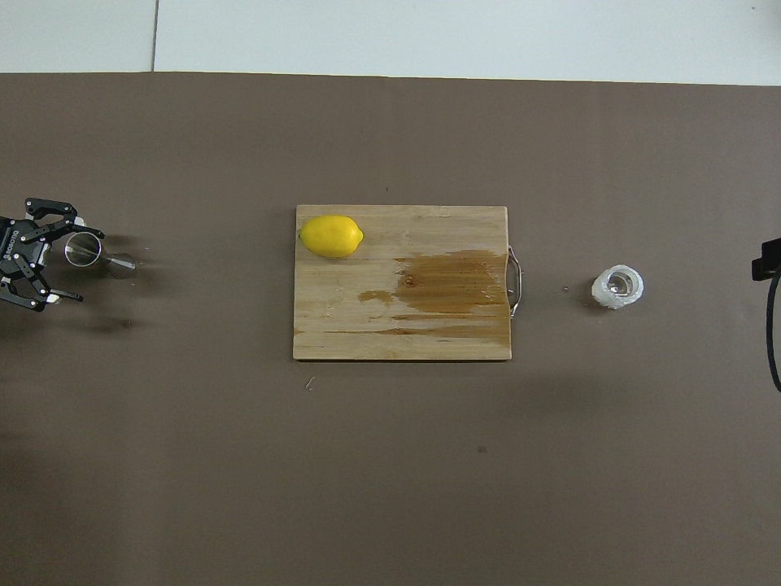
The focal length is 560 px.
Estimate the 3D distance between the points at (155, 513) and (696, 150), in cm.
102.8
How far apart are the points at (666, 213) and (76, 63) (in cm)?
100.3
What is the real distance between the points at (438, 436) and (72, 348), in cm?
57.7
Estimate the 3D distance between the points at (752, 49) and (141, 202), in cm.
105.4
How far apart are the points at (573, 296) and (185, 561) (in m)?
0.713
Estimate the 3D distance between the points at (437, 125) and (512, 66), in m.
0.167
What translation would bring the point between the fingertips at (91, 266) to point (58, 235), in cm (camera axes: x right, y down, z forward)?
-4.6, -4.3, 0.1
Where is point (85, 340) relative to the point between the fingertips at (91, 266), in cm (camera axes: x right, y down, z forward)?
-5.0, 11.0, 7.5
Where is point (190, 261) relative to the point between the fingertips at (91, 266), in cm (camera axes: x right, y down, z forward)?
10.3, -1.3, 10.4
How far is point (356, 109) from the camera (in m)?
0.927
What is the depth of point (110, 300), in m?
0.863
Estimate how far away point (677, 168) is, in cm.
91.7
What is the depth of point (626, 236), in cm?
89.5
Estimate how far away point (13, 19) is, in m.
0.943
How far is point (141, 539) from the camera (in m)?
0.819
